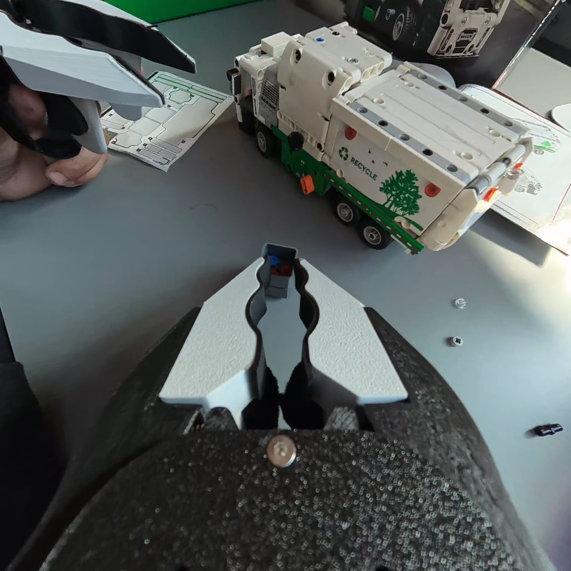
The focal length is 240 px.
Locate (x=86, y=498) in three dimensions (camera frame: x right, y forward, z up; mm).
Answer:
(-38, 46, -41)

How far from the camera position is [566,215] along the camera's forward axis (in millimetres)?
229

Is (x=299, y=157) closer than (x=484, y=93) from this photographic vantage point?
Yes

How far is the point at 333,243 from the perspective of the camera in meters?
0.216

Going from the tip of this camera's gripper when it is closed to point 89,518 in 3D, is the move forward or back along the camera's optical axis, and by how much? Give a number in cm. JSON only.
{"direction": "back", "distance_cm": 11.1}

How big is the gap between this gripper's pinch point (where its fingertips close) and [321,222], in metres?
0.093

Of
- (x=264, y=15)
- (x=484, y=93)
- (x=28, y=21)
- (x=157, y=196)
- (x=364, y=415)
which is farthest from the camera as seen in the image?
(x=264, y=15)

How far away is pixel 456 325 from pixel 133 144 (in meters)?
0.348

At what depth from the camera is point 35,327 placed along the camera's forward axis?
0.173 metres

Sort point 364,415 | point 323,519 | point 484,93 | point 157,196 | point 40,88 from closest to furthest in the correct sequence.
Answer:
point 323,519 → point 364,415 → point 40,88 → point 157,196 → point 484,93

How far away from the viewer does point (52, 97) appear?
0.446ft

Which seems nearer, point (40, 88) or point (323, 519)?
point (323, 519)

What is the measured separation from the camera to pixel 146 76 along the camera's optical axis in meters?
0.305

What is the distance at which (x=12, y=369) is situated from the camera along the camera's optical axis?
15.8cm

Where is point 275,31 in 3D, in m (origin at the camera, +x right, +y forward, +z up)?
(-0.015, 0.369, 0.392)

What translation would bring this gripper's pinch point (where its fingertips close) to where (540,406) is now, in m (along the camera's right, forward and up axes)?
(0.180, 0.016, -0.100)

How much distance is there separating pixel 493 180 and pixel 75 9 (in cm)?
25.3

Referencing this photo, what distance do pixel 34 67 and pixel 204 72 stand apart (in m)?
0.269

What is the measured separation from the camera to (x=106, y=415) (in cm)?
6.0

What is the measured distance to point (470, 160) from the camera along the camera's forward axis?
0.438 feet

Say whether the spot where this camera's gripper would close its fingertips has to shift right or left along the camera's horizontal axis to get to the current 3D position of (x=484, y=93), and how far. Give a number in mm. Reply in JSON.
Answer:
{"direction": "right", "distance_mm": 244}

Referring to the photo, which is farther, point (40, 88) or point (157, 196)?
point (157, 196)

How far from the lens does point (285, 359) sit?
173 mm

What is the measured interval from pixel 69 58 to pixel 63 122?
1.87 inches

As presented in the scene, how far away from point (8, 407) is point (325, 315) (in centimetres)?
20.1

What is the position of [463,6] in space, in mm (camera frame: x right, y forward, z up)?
(207, 278, 324)

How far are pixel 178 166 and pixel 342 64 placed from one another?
0.173 metres
